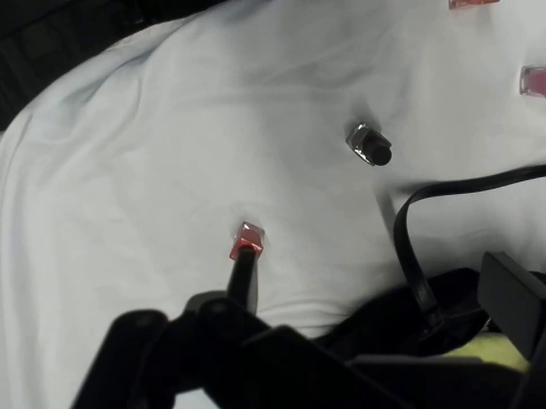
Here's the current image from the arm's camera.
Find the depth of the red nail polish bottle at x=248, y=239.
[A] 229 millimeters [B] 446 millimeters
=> [B] 446 millimeters
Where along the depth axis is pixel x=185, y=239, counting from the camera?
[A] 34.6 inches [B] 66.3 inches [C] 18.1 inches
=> [C] 18.1 inches
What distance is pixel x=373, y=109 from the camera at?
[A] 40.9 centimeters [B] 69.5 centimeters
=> [A] 40.9 centimeters
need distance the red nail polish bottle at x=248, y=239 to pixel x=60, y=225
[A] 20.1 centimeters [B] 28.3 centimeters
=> [A] 20.1 centimeters
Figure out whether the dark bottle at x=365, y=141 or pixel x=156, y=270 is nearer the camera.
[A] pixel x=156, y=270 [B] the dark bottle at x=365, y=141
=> [B] the dark bottle at x=365, y=141
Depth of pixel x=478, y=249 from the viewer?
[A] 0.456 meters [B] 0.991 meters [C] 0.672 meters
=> [A] 0.456 meters
